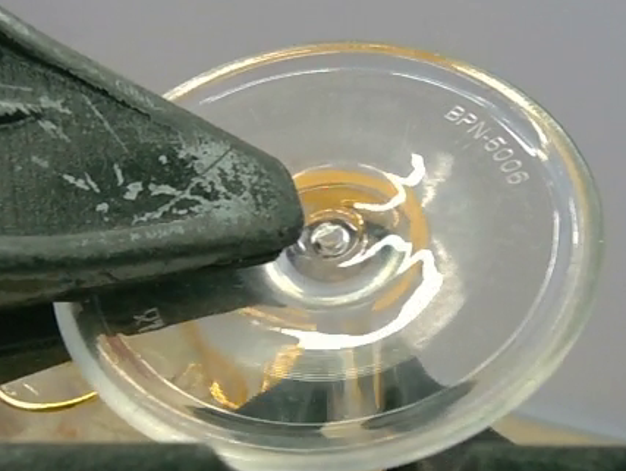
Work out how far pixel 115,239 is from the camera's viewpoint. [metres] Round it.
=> Maybe 0.07 metres.
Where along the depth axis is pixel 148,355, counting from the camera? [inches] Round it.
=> It's about 3 inches away.
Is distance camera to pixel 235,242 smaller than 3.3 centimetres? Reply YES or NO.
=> NO
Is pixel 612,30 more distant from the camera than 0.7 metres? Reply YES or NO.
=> NO
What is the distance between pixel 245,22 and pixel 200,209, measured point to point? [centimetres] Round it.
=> It comes to 61 centimetres.
